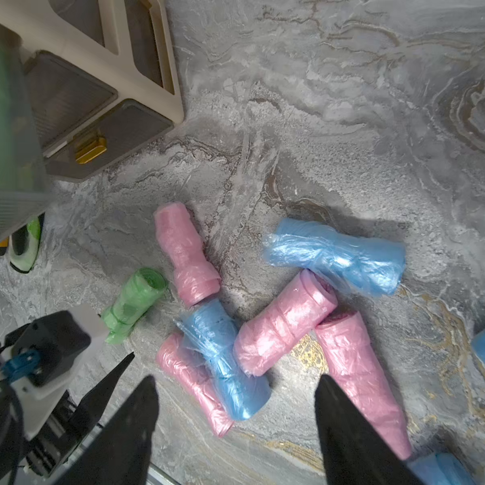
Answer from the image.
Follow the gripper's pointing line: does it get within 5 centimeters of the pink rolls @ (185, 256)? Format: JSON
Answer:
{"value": false}
